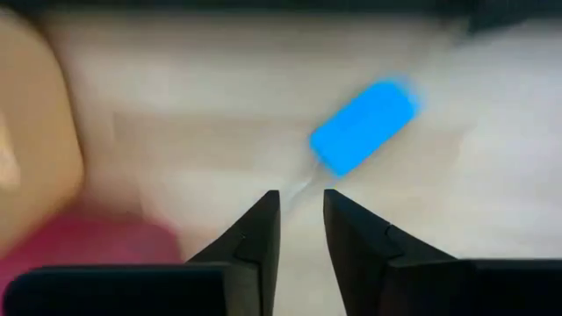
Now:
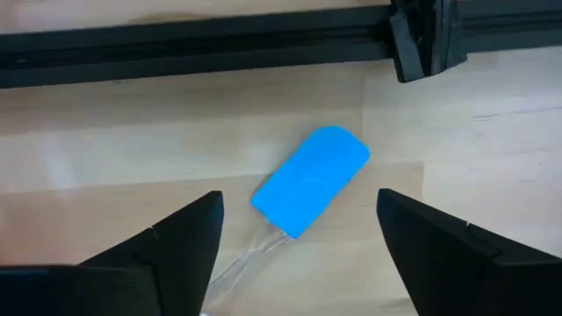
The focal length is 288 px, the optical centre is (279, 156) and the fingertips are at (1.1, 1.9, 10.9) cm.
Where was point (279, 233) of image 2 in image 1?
[328, 170]
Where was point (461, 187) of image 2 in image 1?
[498, 155]
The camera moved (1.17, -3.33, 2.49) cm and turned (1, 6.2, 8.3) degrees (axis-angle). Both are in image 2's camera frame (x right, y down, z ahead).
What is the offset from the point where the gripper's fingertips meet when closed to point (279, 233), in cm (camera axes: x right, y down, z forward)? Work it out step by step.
Match in image 1: (328, 170)
Lens distortion: small
With the camera's turn undone = (328, 170) rotated by (-1, -6.2, -8.3) degrees = (298, 170)
Parallax in y = 170 - 233 = -63 px
Pixels from centre = 170 - 156 = 14 px
Depth = (focal length · move down - pixels from centre · move ahead) / parallax = (288 · (-3.33) - 14 · 2.49) / (-63) = (-959.04 - 34.86) / (-63) = -993.9 / (-63) = 15.8 cm
Right of the camera = (x - centre x) · depth / focal length = (279 - 279) · 15.8 / 288 = 0.0 cm
Down from the camera = (y - centre y) · depth / focal length = (233 - 156) · 15.8 / 288 = 4.2 cm
Offset = (right, down, depth) - fingertips = (0.0, 4.2, 15.8) - (1.1, 1.9, 10.9) = (-1.1, 2.3, 4.9) cm
Would closing now pinch that exact spot? no
